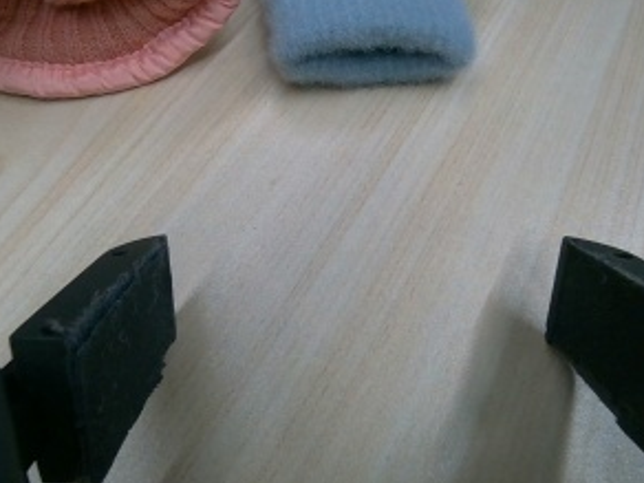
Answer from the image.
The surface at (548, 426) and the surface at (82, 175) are 4.8 inches apart.
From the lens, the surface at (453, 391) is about 3.9 inches away.
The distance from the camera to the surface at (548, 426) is 3.8 inches.
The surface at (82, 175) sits 4.8 inches from the camera.
